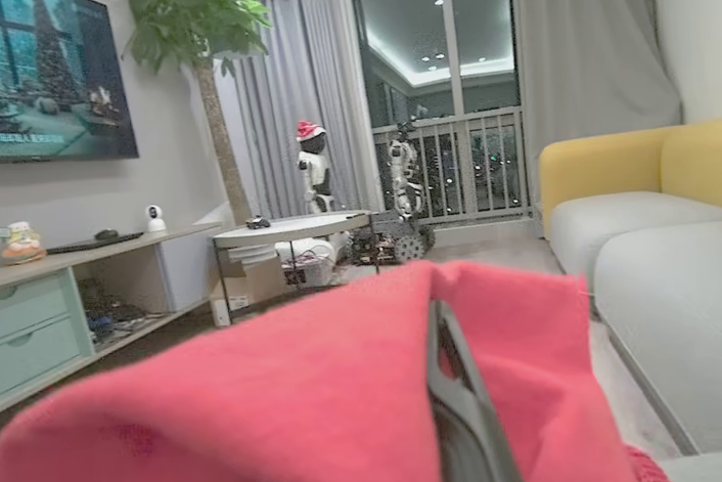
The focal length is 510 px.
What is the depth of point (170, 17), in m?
2.80
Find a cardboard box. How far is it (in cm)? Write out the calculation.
Location: (256, 282)
Edges: (211, 296), (285, 288)
Apparent size = sqrt((285 - 211)^2 + (296 - 288)^2) = 74 px
Real size ≈ 35.2 cm
Depth = focal length * real size / apparent size = 510 * 35.2 / 74 = 242.6 cm
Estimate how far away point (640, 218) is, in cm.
182.3
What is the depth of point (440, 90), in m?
3.97
